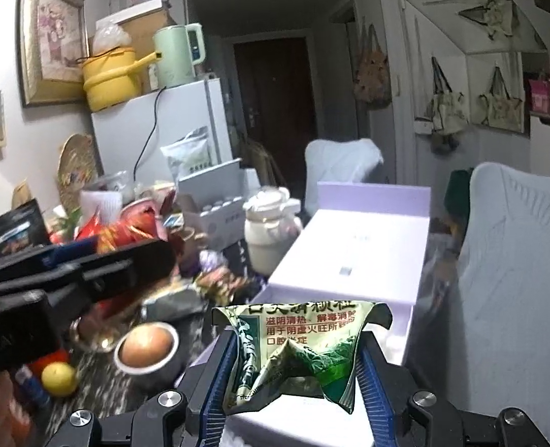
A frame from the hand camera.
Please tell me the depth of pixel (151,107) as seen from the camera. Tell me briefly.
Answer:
Somewhere near 1.018 m.
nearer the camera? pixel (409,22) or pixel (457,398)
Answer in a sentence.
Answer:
Pixel (457,398) is in front.
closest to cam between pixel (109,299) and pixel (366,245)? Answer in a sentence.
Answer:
Pixel (109,299) is closest.
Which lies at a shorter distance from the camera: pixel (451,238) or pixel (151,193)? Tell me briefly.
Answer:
Pixel (151,193), it seems.
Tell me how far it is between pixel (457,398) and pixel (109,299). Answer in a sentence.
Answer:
It comes to 0.586 m.
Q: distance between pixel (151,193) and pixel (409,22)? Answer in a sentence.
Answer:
It comes to 1.863 m.
